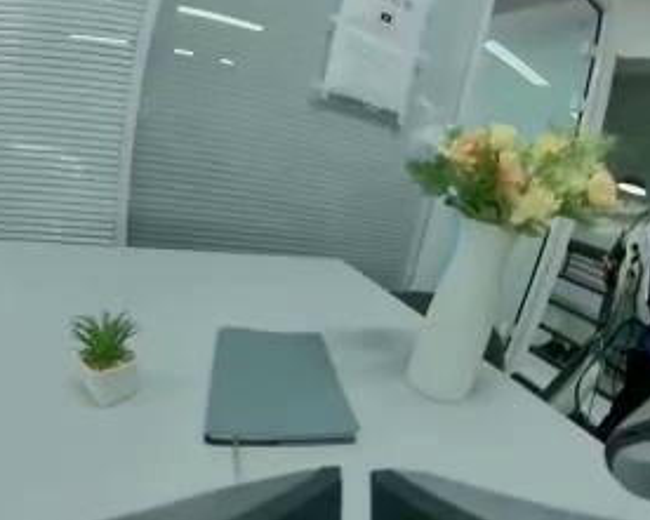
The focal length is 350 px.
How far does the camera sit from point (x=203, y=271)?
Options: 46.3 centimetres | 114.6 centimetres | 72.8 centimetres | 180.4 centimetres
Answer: 72.8 centimetres
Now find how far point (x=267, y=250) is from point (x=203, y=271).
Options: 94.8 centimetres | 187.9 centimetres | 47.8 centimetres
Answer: 47.8 centimetres
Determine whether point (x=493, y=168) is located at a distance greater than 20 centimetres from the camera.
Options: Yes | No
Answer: Yes
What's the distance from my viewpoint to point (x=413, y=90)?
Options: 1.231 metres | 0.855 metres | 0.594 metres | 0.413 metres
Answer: 1.231 metres
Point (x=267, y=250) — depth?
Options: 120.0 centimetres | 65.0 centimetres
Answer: 120.0 centimetres
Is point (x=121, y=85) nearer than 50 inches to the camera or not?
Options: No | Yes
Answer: Yes
